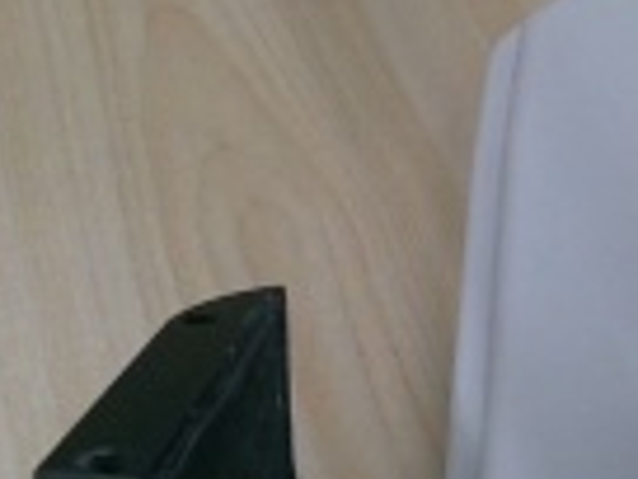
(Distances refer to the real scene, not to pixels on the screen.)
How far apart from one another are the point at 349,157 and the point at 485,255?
0.04 m

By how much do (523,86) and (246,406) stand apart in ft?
0.30

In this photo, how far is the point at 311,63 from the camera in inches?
7.97

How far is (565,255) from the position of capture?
5.77 inches

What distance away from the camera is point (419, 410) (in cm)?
16.6

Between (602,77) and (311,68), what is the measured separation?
2.47 inches

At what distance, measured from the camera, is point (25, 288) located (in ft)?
0.61

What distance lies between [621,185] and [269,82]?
0.255 ft

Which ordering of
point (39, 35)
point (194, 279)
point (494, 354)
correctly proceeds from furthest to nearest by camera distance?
point (39, 35)
point (194, 279)
point (494, 354)

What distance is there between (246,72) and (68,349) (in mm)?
63

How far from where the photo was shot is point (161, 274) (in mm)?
184

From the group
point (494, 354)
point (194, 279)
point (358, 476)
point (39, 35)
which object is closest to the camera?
point (494, 354)

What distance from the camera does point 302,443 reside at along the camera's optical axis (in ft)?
0.55

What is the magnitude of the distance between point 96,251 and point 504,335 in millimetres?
80

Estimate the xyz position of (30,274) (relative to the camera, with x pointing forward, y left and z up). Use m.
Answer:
(0.187, 0.049, -0.006)

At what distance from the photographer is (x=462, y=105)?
0.19 meters

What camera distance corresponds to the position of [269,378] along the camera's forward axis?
0.312 feet

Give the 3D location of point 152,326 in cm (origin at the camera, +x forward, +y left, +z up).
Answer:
(17.9, 2.7, -1.5)

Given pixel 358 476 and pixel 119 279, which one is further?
pixel 119 279

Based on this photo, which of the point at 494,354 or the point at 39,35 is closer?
the point at 494,354

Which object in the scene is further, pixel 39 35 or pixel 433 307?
pixel 39 35

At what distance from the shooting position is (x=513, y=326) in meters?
0.14

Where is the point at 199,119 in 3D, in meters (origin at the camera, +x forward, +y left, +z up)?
(0.199, 0.021, 0.022)
